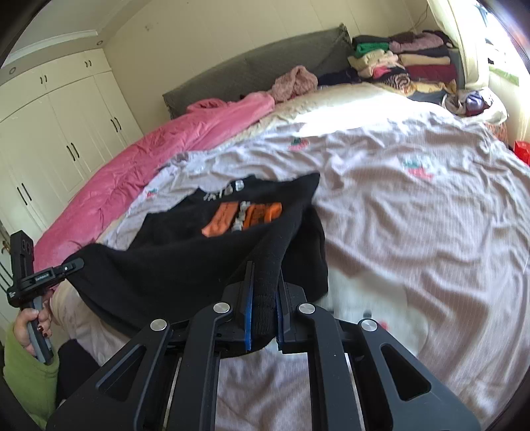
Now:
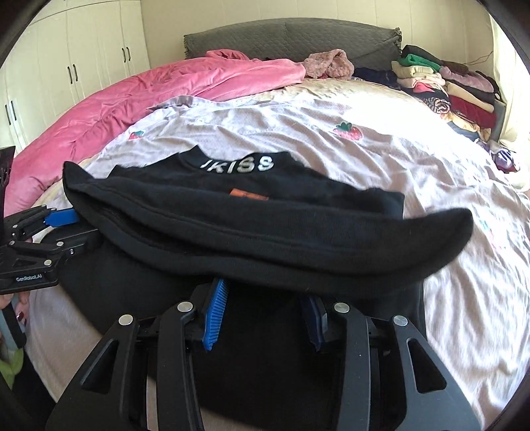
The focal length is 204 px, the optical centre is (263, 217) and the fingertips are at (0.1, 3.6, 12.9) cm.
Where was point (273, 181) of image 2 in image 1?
[244, 194]
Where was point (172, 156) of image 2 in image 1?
[184, 198]
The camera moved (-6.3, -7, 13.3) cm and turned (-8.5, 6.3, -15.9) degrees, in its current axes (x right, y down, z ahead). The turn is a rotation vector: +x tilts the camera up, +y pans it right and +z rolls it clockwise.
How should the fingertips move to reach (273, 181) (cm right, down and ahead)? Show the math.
Same point in image 1: (244, 194)
Lens distortion: small
With the camera's turn undone = (244, 194) rotated by (8.5, -6.3, 15.9) degrees = (232, 155)
Shift in x = 232 − 273 = -41 px
Pixels from centre = 232 − 263 = -31 px
Depth = (focal length × move right − pixels from centre × move ahead) ÷ shift = (204 × (-6.3) − (-31) × 13.3) ÷ (-41) = (-1285.2 − (-412.3)) ÷ (-41) = -872.9 ÷ (-41) = 21.3 cm
Right of the camera = (x − centre x) × depth ÷ focal length = (273 − 263) × 21.3 ÷ 204 = 1.0 cm
Down from the camera = (y − centre y) × depth ÷ focal length = (181 − 217) × 21.3 ÷ 204 = -3.8 cm
From the fingertips = (right, down, depth) − fingertips = (1.0, -3.8, 21.3) − (0.1, 3.6, 12.9) = (0.9, -7.4, 8.4) cm
Between the fingers? no
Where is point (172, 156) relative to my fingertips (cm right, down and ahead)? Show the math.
Same point in image 1: (184, 198)
Lens distortion: too large to triangulate
Depth ≈ 26.9 cm
Right of the camera ≈ -13.4 cm
Down from the camera ≈ -9.1 cm
From the fingertips = (right, down, depth) − fingertips = (-13.4, -9.1, 26.9) − (0.1, 3.6, 12.9) = (-13.5, -12.7, 14.0) cm
Between the fingers? no
